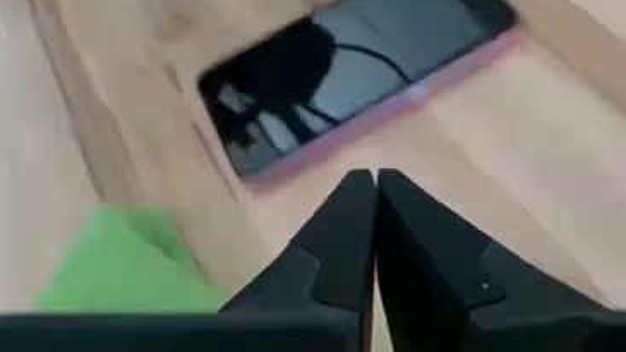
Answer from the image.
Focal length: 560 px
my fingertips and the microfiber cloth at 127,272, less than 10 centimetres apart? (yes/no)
no

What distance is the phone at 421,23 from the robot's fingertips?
about 18.0 centimetres

